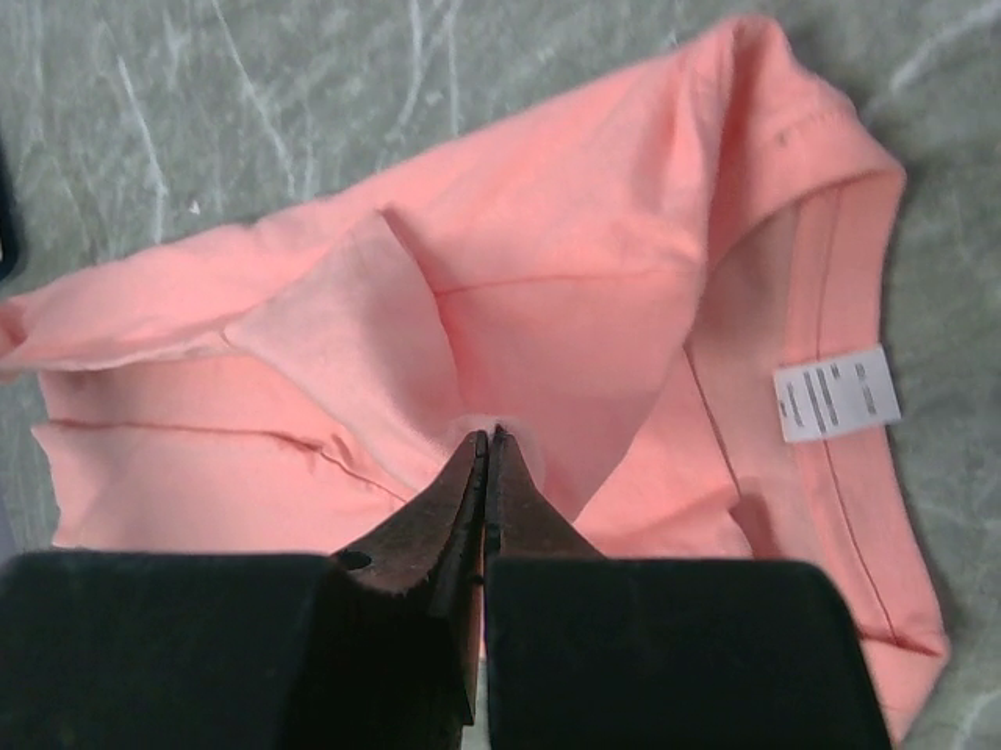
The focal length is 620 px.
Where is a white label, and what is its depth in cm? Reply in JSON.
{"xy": [832, 397], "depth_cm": 20.1}
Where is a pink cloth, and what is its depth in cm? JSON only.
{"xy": [591, 274], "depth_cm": 23.0}
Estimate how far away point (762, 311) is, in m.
0.210
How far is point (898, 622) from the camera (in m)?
0.201
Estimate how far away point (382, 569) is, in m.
0.070
